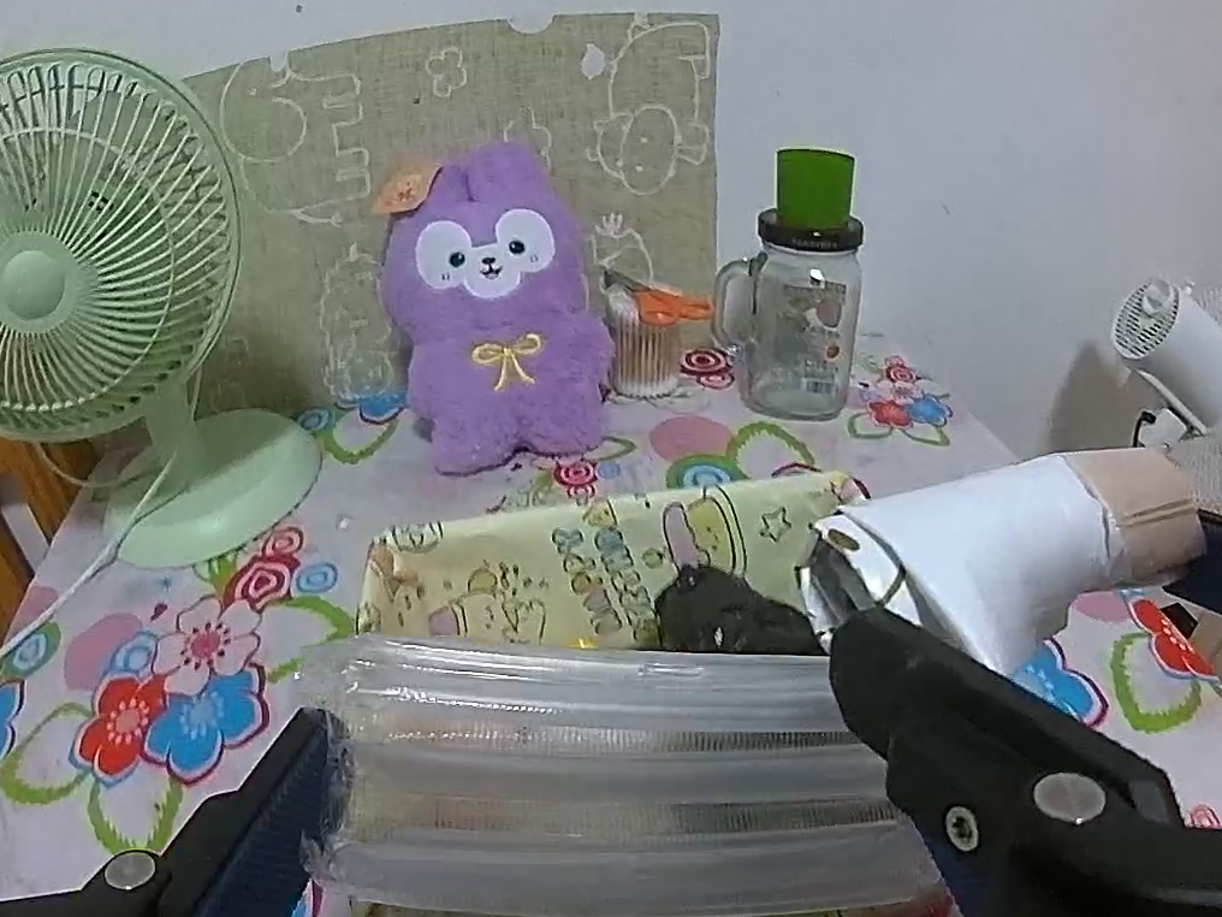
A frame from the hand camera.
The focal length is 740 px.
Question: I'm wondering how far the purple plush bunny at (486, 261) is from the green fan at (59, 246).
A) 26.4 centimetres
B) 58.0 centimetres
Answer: A)

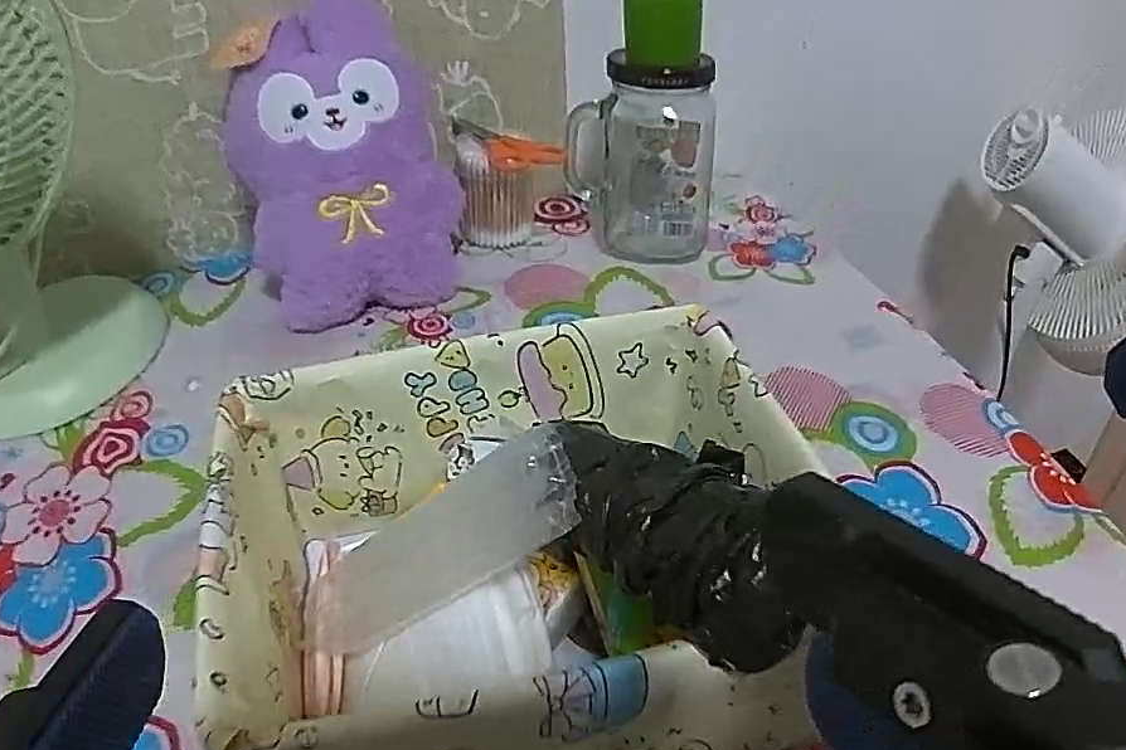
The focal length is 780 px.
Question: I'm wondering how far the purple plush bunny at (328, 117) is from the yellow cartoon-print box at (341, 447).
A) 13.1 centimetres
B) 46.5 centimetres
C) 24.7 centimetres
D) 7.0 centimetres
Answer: C)

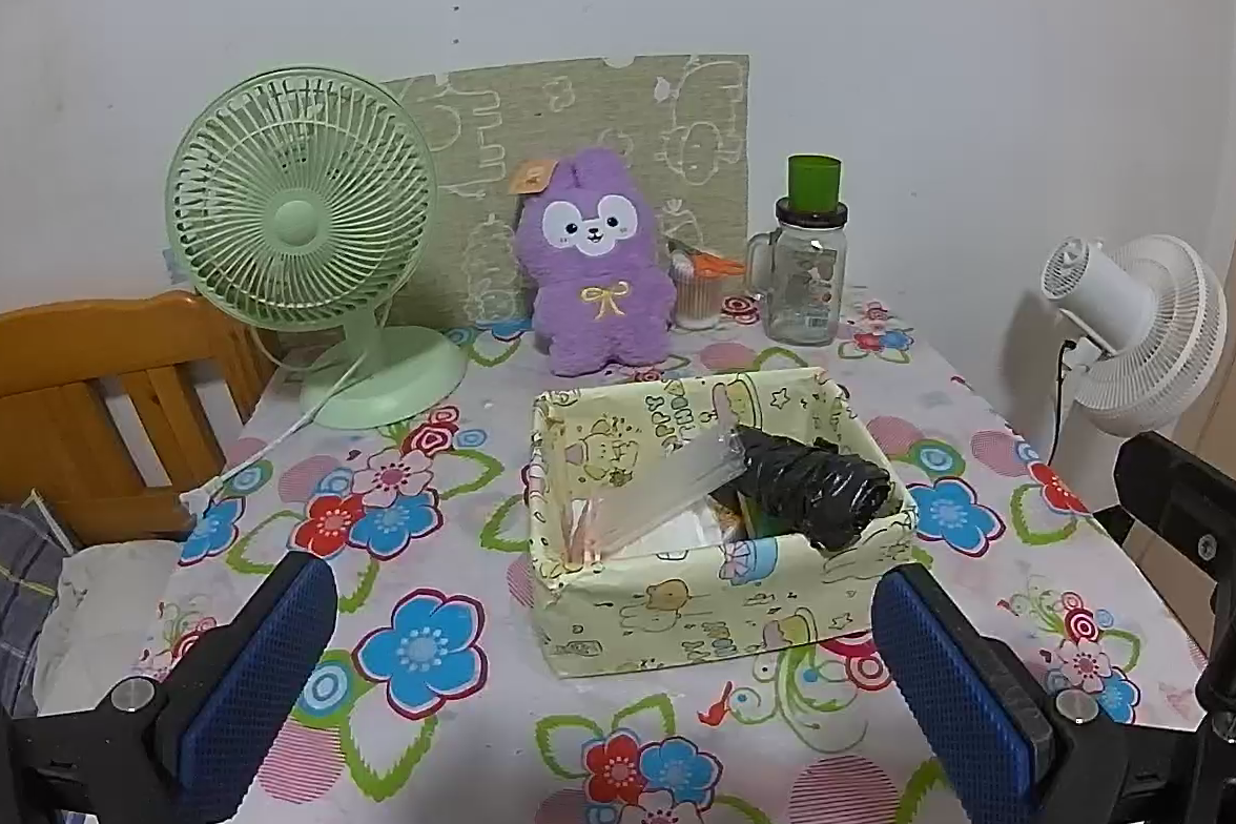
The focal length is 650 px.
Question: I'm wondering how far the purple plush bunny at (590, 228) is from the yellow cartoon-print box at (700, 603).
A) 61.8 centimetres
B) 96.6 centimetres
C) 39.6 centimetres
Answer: C)

